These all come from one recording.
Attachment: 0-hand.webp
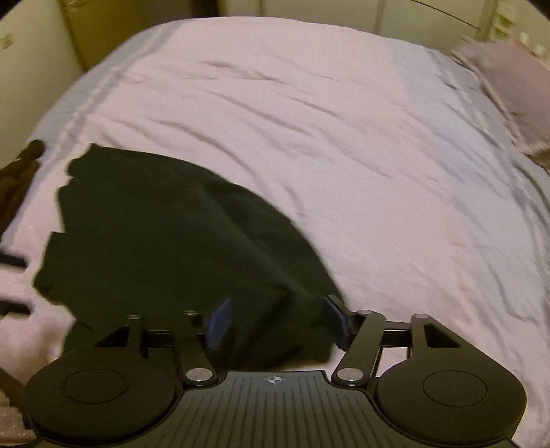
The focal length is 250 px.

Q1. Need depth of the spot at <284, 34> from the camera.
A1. I'd estimate 66.7 cm.

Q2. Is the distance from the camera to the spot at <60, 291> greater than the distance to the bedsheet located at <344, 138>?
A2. No.

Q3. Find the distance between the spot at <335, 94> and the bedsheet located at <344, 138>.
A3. About 16.3 cm, straight-line.

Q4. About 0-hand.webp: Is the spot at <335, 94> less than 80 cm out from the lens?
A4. Yes.

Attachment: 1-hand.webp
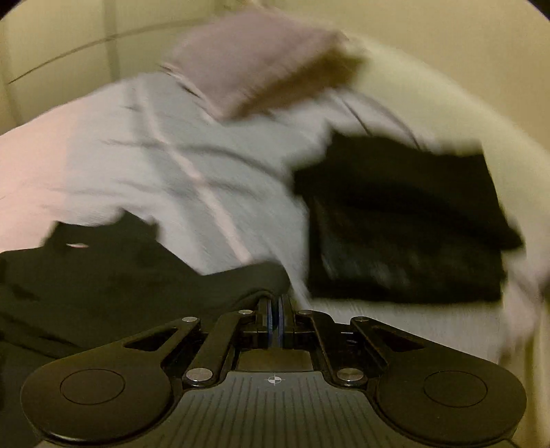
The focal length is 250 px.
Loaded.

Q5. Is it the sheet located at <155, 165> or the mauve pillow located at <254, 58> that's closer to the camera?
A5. The sheet is closer to the camera.

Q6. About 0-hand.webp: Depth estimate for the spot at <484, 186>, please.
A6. 38.6 cm.

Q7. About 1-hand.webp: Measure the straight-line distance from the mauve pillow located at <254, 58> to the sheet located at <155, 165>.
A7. Just about 43.3 cm.

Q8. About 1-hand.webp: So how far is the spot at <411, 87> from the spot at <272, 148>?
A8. It comes to 50.4 cm.

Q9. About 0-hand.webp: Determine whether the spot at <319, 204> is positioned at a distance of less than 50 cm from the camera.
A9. Yes.

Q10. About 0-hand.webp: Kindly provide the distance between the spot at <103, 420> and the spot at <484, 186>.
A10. I get 61.1 cm.

